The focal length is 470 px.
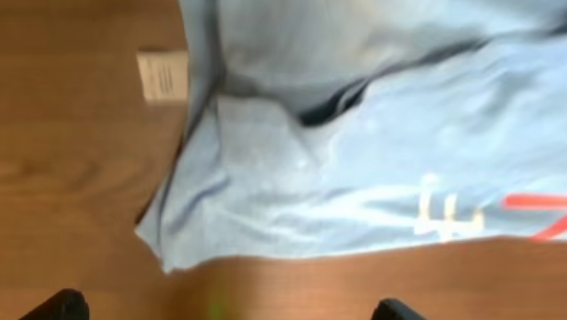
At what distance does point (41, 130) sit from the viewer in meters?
0.235

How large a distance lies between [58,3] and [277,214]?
0.519ft

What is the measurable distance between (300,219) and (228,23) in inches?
4.99

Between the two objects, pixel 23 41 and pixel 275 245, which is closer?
pixel 23 41

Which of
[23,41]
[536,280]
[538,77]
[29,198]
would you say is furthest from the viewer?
[536,280]

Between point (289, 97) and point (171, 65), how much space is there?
2.34 inches

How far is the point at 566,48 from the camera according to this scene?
224mm

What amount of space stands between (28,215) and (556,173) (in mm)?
308

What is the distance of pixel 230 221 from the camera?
27.5 cm

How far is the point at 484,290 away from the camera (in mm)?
340

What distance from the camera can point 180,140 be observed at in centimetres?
24.5

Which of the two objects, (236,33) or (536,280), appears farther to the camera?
(536,280)

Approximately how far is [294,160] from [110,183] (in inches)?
4.19

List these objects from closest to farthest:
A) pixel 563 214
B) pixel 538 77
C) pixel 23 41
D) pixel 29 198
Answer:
pixel 23 41 < pixel 538 77 < pixel 29 198 < pixel 563 214

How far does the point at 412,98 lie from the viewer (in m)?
0.237

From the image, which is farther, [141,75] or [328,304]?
[328,304]

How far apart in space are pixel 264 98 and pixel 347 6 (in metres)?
0.058

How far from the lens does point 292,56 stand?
21.8 cm

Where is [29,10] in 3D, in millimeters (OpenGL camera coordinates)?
(-113, 66, -195)

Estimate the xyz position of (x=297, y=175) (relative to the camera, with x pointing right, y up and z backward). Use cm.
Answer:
(0.7, -0.8, -26.4)

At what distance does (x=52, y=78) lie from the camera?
21.7cm

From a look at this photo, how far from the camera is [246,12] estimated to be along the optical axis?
203 mm

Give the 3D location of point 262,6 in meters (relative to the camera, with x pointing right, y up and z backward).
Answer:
(-0.009, 0.067, -0.202)
